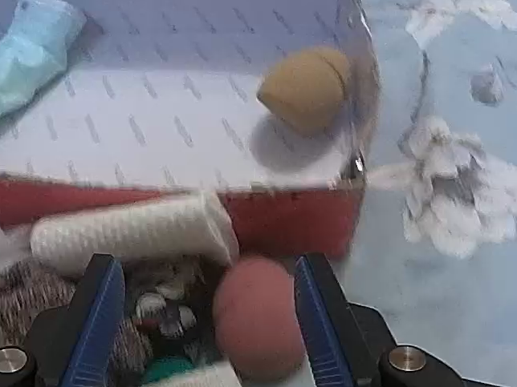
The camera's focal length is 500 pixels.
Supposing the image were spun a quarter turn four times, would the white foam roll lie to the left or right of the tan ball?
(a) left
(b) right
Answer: (a) left
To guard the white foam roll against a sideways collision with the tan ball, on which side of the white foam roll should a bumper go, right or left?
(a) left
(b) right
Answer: (b) right
